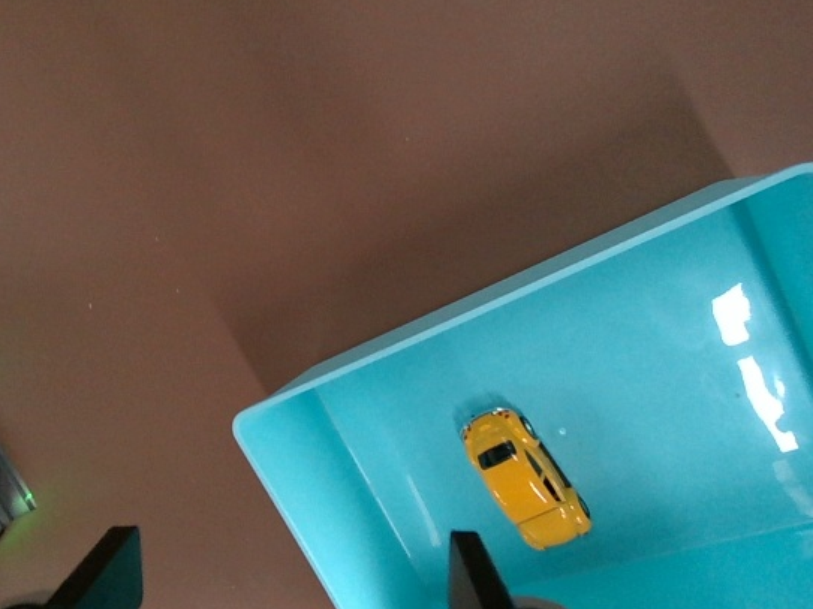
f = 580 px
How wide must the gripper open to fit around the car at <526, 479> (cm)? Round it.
About 5 centimetres

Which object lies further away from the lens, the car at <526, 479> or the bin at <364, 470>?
The bin

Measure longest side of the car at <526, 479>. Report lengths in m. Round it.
About 0.10 metres

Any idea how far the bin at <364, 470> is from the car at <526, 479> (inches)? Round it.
About 5 inches

